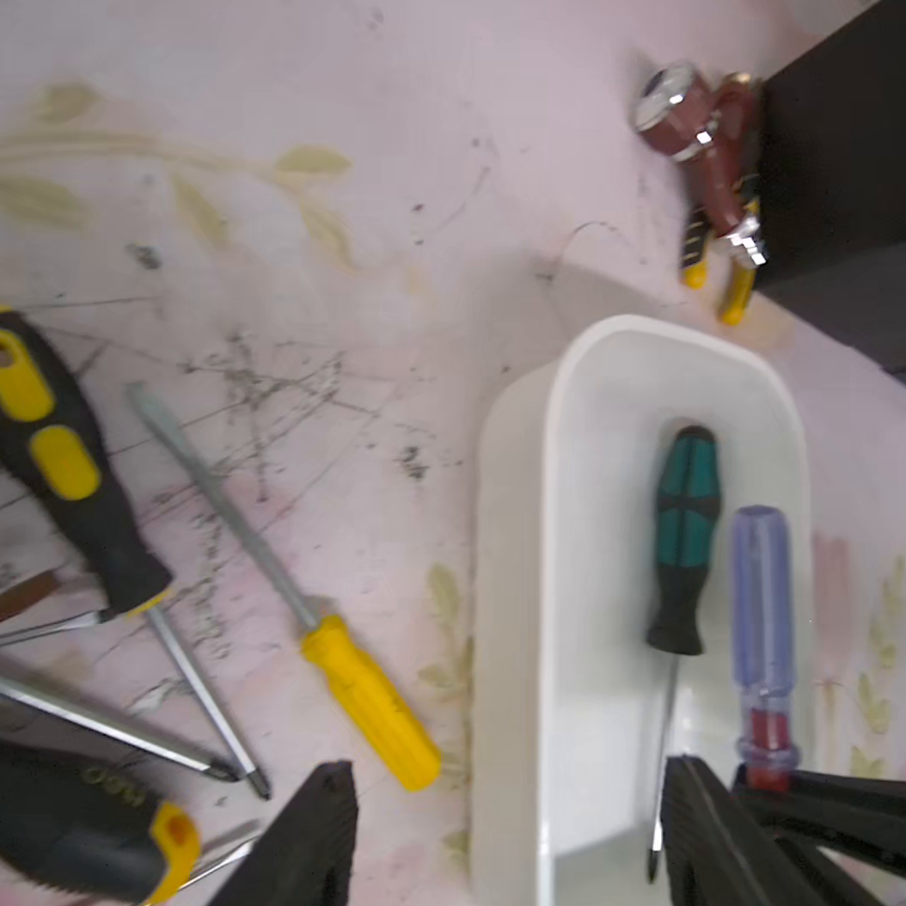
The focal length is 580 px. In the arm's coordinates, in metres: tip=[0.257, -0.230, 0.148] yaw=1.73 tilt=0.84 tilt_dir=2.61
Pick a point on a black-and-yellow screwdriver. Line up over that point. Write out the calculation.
Black-and-yellow screwdriver: pixel (52, 446)
Where the gripper would land: (288, 667)
Error right in the picture ≈ -0.069 m
Error up in the picture ≈ 0.063 m
Picture right, in the arm's axes = (cos(yaw), sin(yaw)) = (cos(1.73), sin(1.73)) = (-0.159, 0.987)
Picture up, in the arm's axes = (-sin(yaw), cos(yaw)) = (-0.987, -0.159)
Move = error right × picture right + error up × picture up = -0.069 × (-0.159, 0.987) + 0.063 × (-0.987, -0.159) = (-0.051, -0.078) m
New position = tip + move = (0.257, -0.230) + (-0.051, -0.078) = (0.206, -0.308) m
Length of the move = √((-0.051)² + (-0.078)²) = 0.093 m
Lined up to begin with (within 0.02 m)? 0.093 ≥ 0.02, so no
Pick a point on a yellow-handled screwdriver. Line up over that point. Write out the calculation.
Yellow-handled screwdriver: pixel (368, 701)
Where the gripper would land: (288, 667)
Error right in the picture ≈ 0.024 m
Error up in the picture ≈ -0.011 m
Picture right, in the arm's axes = (cos(yaw), sin(yaw)) = (cos(1.73), sin(1.73)) = (-0.159, 0.987)
Picture up, in the arm's axes = (-sin(yaw), cos(yaw)) = (-0.987, -0.159)
Move = error right × picture right + error up × picture up = 0.024 × (-0.159, 0.987) + (-0.011) × (-0.987, -0.159) = (0.007, 0.025) m
New position = tip + move = (0.257, -0.230) + (0.007, 0.025) = (0.264, -0.205) m
Length of the move = √(0.007² + 0.025²) = 0.026 m
Lined up to begin with (within 0.02 m)? 0.026 ≥ 0.02, so no
